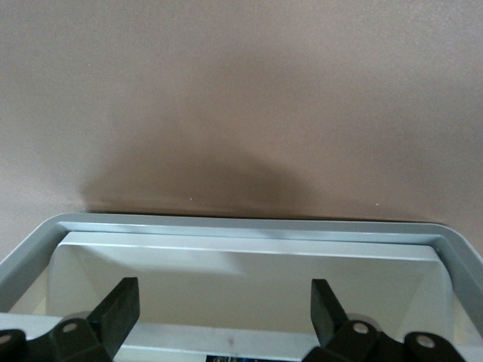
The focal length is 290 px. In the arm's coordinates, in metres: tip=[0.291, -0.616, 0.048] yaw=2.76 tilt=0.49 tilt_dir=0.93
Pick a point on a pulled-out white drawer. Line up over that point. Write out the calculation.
Pulled-out white drawer: at (249, 226)
Going straight down, the gripper lands at: (233, 258)
Error right in the image ≈ 0.008 m
Error up in the image ≈ 0.013 m
Image right, in the arm's axes = (cos(yaw), sin(yaw)) = (cos(2.76), sin(2.76)) = (-0.928, 0.372)
Image up, in the arm's axes = (-sin(yaw), cos(yaw)) = (-0.372, -0.928)
Move = error right * image right + error up * image up = 0.008 * (-0.928, 0.372) + 0.013 * (-0.372, -0.928) = (-0.012, -0.009) m
Goal = tip + move = (0.291, -0.616) + (-0.012, -0.009) = (0.279, -0.625) m
Distance to move = sqrt((-0.012)^2 + (-0.009)^2) = 0.015 m
Already lined up (within 0.02 m)? 0.015 < 0.02, so yes
